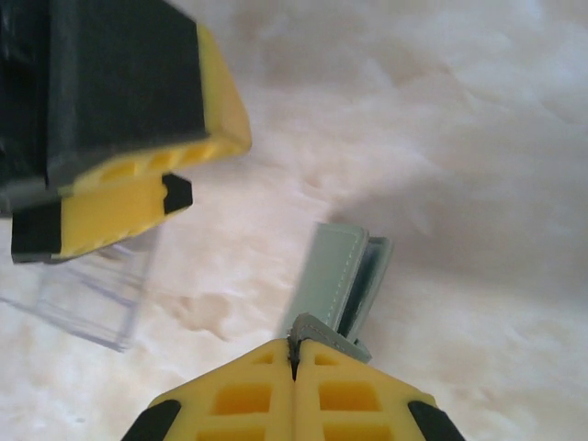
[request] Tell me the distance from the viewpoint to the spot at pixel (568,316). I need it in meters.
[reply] 0.161
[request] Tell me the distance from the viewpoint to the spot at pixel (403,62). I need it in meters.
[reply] 0.214
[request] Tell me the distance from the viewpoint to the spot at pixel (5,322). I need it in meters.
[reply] 0.306
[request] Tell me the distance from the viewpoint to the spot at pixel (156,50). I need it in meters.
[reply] 0.089
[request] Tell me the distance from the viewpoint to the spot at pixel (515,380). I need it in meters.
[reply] 0.163
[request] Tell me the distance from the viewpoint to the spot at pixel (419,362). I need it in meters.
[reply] 0.180
